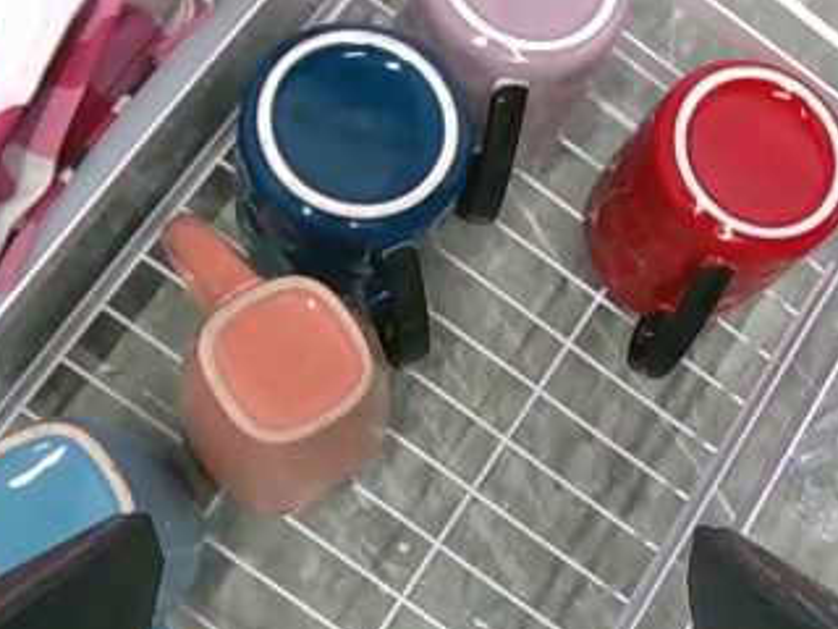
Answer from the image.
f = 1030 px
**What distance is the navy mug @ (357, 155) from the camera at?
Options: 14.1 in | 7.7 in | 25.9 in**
14.1 in

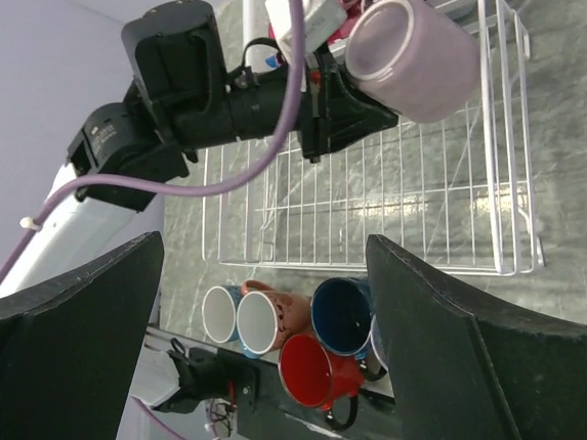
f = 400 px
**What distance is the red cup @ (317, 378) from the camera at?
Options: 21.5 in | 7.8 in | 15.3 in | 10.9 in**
21.5 in

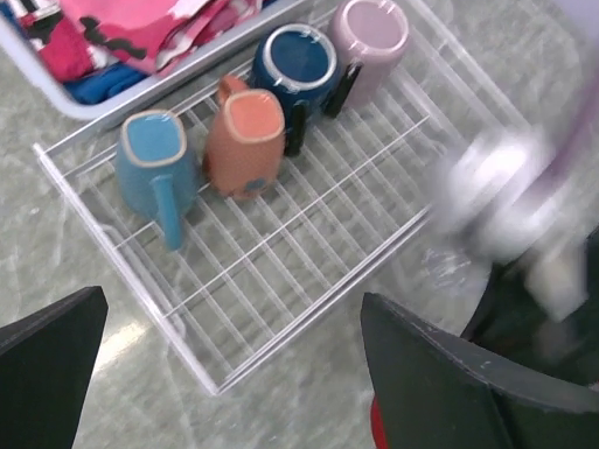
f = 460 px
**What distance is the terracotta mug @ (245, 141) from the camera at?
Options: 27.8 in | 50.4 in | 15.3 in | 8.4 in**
15.3 in

